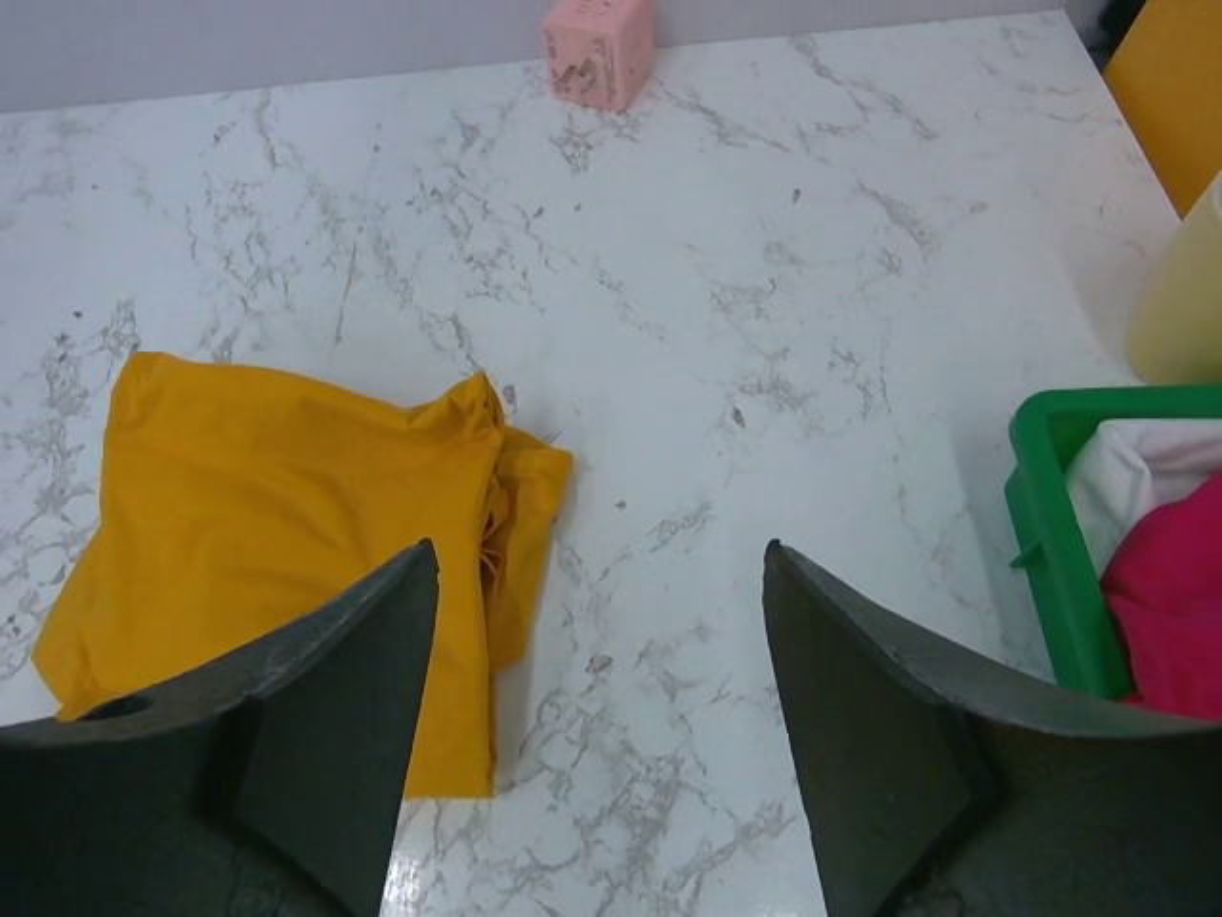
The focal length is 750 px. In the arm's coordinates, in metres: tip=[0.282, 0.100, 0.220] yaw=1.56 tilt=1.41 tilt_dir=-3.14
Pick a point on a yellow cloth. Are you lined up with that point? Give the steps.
Yellow cloth: at (260, 488)
Where the gripper would land if lowered vertically: (656, 751)
Offset right in the picture ≈ -0.184 m
Offset up in the picture ≈ 0.119 m
Picture right, in the arm's axes = (cos(yaw), sin(yaw)) = (cos(1.56), sin(1.56)) = (0.011, 1.000)
Picture up, in the arm's axes = (-sin(yaw), cos(yaw)) = (-1.000, 0.011)
Move = offset right * picture right + offset up * picture up = -0.184 * (0.011, 1.000) + 0.119 * (-1.000, 0.011) = (-0.121, -0.183) m
Goal = tip + move = (0.282, 0.100) + (-0.121, -0.183) = (0.161, -0.083) m
Distance to move = sqrt((-0.121)^2 + (-0.183)^2) = 0.219 m
Lined up (within 0.02 m)? 0.219 >= 0.02, so no
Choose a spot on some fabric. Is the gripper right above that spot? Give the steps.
Fabric: at (1159, 583)
Where the gripper would land if lowered vertically: (656, 751)
Offset right in the picture ≈ 0.194 m
Offset up in the picture ≈ 0.042 m
Picture right, in the arm's axes = (cos(yaw), sin(yaw)) = (cos(1.56), sin(1.56)) = (0.011, 1.000)
Picture up, in the arm's axes = (-sin(yaw), cos(yaw)) = (-1.000, 0.011)
Move = offset right * picture right + offset up * picture up = 0.194 * (0.011, 1.000) + 0.042 * (-1.000, 0.011) = (-0.040, 0.194) m
Goal = tip + move = (0.282, 0.100) + (-0.040, 0.194) = (0.242, 0.294) m
Distance to move = sqrt((-0.040)^2 + 0.194^2) = 0.198 m
Lined up (within 0.02 m)? 0.198 >= 0.02, so no
